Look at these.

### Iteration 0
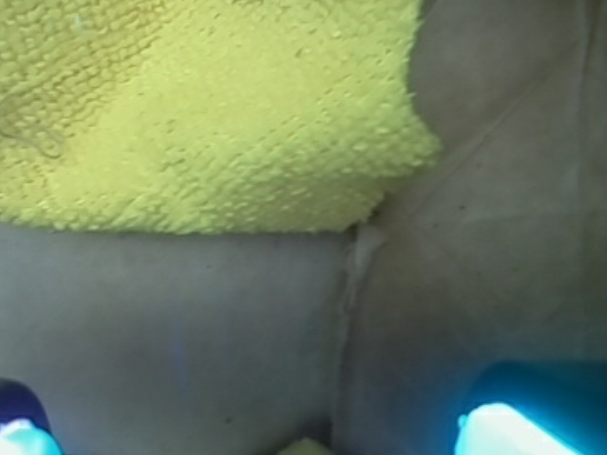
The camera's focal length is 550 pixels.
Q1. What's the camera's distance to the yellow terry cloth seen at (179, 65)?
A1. about 9.1 cm

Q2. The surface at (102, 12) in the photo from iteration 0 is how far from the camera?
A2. about 8.6 cm


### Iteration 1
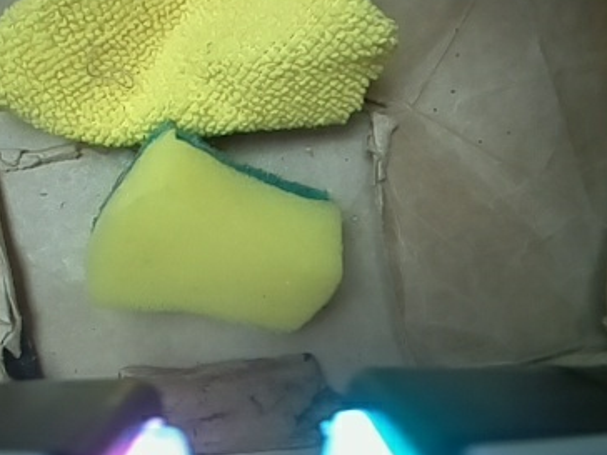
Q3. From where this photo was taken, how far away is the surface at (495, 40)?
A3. about 15.1 cm

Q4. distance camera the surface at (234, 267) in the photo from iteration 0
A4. about 12.2 cm

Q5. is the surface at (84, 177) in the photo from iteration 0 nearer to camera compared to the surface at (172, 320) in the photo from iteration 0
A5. yes

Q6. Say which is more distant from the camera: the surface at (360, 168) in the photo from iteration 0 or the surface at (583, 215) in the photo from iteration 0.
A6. the surface at (583, 215) in the photo from iteration 0

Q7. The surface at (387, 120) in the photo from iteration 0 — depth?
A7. about 7.9 cm

